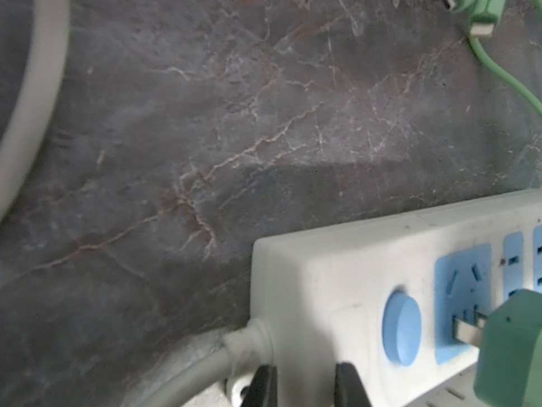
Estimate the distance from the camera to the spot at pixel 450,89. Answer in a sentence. The depth at the spot at pixel 450,89 is 159 millimeters.
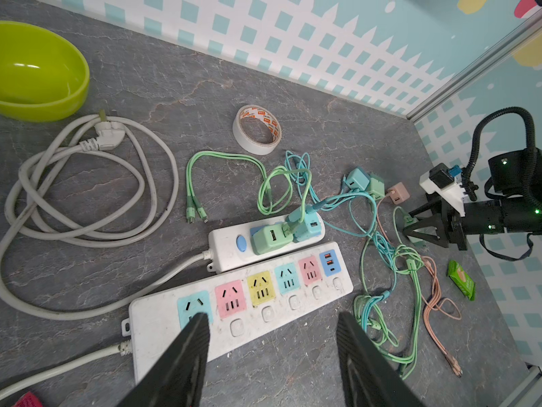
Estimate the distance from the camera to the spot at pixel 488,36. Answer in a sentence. The depth at the spot at pixel 488,36 is 592 millimeters.
